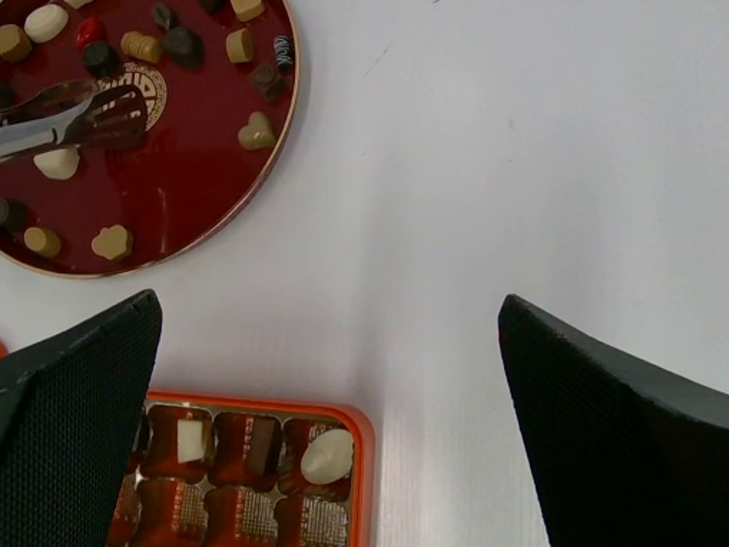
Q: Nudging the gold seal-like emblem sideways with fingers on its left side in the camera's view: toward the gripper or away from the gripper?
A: Toward the gripper.
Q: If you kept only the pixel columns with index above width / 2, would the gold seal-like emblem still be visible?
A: No.
